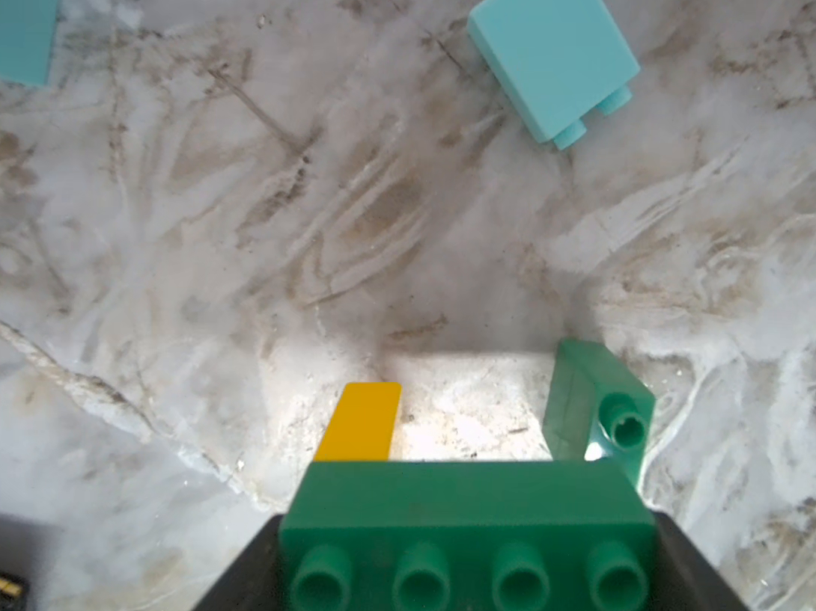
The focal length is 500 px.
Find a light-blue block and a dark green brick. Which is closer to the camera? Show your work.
Light-blue block: at (548, 37), depth ≈ 13.5 cm
Dark green brick: at (468, 576), depth ≈ 7.8 cm
Depths: 7.8 < 13.5
Answer: dark green brick
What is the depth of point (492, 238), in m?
0.157
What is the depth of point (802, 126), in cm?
15.8
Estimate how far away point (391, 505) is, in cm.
8.1
